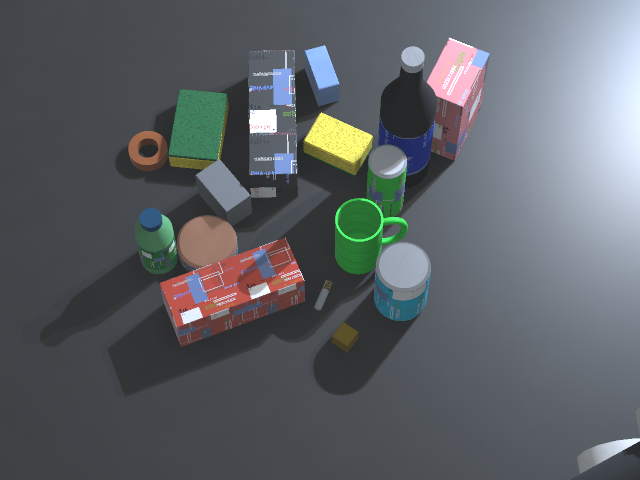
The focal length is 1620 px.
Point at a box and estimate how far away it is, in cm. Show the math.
Position in the image: (233, 291)
Endpoints: (169, 315), (298, 267)
Apparent size = √((298 - 169)² + (315 - 267)²) = 138 px
Physical size ≈ 18.8 cm
Distance = focal length · physical size / apparent size = 1620 · 18.8 / 138 = 220.7 cm
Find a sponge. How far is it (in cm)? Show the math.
Position in the image: (198, 129)
Endpoints: (192, 167), (204, 91)
Apparent size = √((204 - 192)² + (167 - 91)²) = 77 px
Physical size ≈ 11.7 cm
Distance = focal length · physical size / apparent size = 1620 · 11.7 / 77 = 246.2 cm
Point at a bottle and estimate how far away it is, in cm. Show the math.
Position in the image: (409, 115)
Endpoints: (380, 113), (434, 119)
Apparent size = √((434 - 380)² + (119 - 113)²) = 54 px
Physical size ≈ 7.3 cm
Distance = focal length · physical size / apparent size = 1620 · 7.3 / 54 = 219.0 cm
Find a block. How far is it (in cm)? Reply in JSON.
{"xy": [345, 337], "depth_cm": 222.3}
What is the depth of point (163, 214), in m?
2.333
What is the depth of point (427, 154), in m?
2.290
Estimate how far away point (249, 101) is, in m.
2.329
